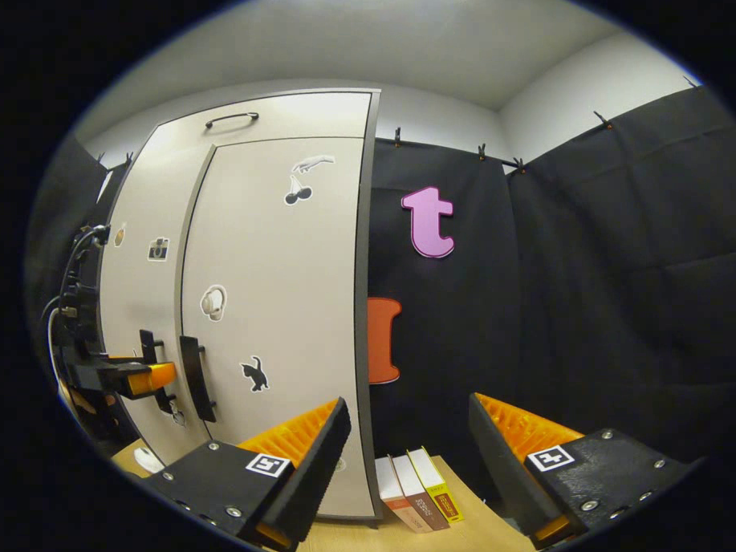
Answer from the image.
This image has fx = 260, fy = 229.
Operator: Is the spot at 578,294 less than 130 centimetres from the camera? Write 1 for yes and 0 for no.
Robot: 1
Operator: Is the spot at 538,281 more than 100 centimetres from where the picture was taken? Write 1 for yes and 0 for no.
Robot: 0
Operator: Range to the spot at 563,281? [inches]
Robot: Roughly 24.8 inches.
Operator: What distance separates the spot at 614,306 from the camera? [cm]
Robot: Approximately 43.8 centimetres.
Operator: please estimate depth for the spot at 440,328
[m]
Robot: 0.741 metres or so.
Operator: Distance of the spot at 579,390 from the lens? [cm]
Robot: About 47.5 centimetres.
